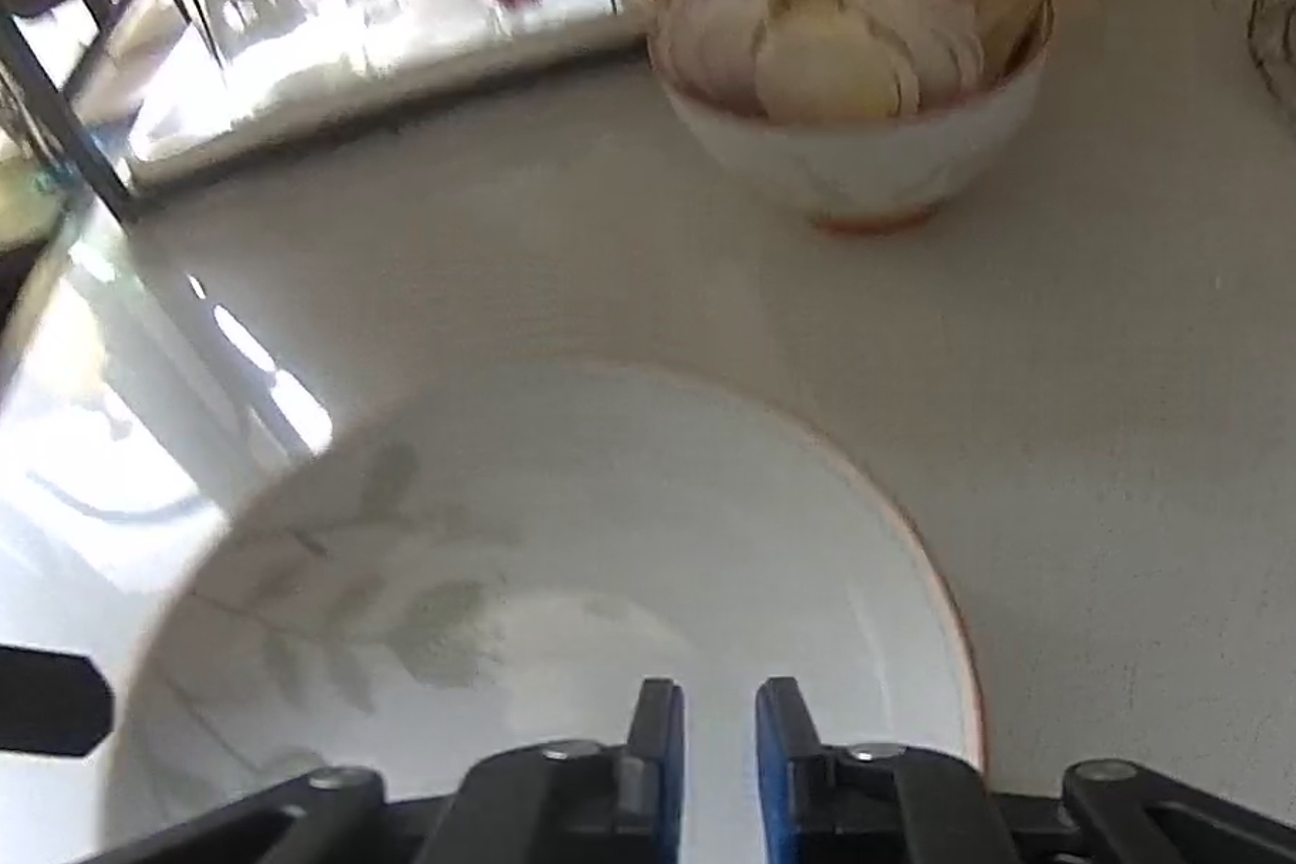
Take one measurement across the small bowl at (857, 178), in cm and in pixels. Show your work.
Real size ≈ 9.1 cm
Opposite edges: (713, 159), (1035, 107)
Size in the image = √((1035 - 713)² + (159 - 107)²) = 326 px
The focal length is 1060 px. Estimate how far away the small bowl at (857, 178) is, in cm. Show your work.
Depth = focal length · real size / size in the image = 1060 · 9.1 / 326 = 29.6 cm
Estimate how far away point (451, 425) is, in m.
0.211
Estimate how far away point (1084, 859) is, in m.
0.082
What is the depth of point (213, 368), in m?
0.350
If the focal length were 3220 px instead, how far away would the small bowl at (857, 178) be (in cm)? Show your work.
Depth = focal length · real size / size in the image = 3220 · 9.1 / 326 = 89.9 cm
